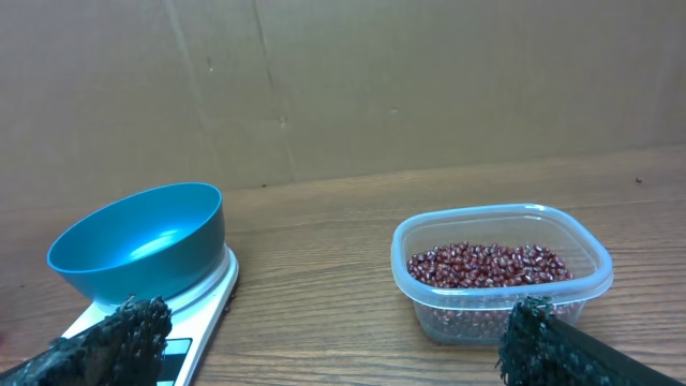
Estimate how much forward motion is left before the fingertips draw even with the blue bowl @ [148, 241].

28.9 centimeters

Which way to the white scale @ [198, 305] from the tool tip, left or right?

left

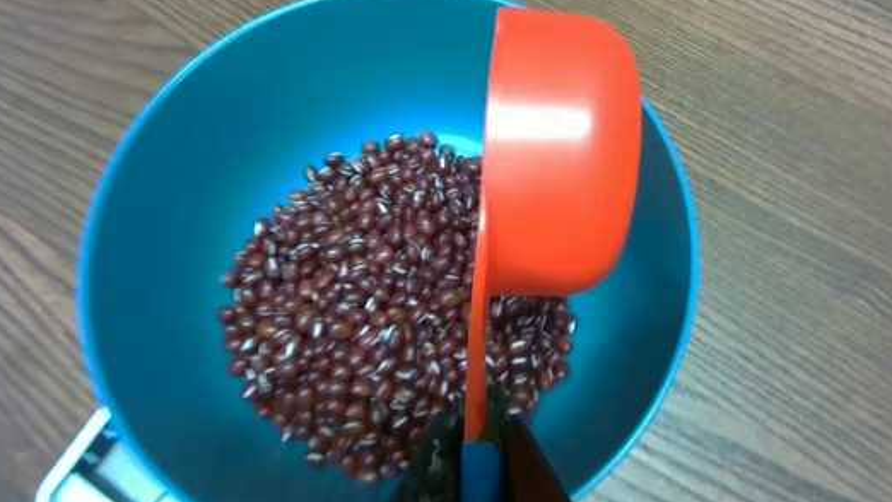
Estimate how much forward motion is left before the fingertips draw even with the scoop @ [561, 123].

2.6 centimeters

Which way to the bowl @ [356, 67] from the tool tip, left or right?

left

